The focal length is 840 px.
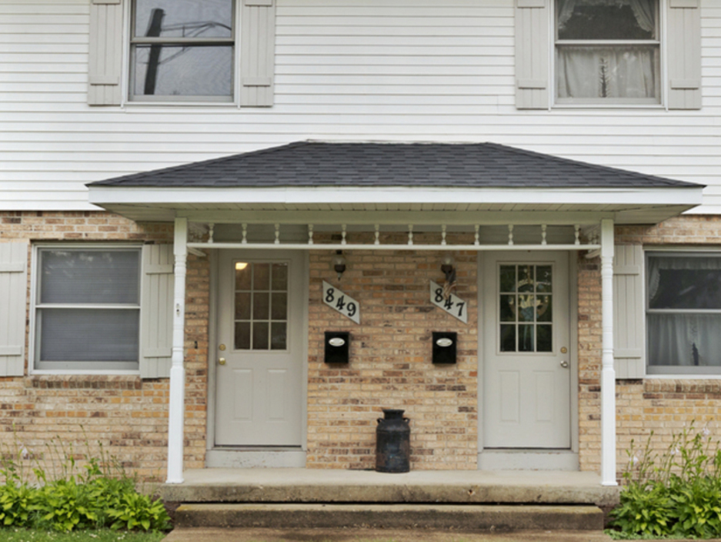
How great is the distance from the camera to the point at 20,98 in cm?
806

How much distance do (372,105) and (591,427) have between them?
3639mm

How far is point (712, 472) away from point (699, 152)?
2934 mm

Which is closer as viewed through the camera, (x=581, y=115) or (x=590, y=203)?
(x=590, y=203)

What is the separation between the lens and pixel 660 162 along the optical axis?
7783 millimetres

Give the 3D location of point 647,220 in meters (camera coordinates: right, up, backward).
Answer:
(2.60, 0.46, -7.49)

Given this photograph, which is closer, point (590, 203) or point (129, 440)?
point (590, 203)

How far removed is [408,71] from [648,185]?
8.61 feet

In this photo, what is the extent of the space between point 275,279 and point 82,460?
93.5 inches

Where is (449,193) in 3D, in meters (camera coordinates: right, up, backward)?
(0.70, 0.61, -6.55)

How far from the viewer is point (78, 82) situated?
8063 mm

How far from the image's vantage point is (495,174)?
6.90 meters

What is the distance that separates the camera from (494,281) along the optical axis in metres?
8.09

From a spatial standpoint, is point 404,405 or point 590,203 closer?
point 590,203

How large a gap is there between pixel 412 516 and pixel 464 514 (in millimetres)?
412

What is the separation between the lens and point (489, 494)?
6.89 m

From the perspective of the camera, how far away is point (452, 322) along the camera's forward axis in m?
7.85

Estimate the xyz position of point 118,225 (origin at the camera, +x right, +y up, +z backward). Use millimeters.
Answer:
(-2260, 426, -7974)

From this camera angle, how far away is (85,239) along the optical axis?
799 centimetres

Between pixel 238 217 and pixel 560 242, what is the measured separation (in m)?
3.00

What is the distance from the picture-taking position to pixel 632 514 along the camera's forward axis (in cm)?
685
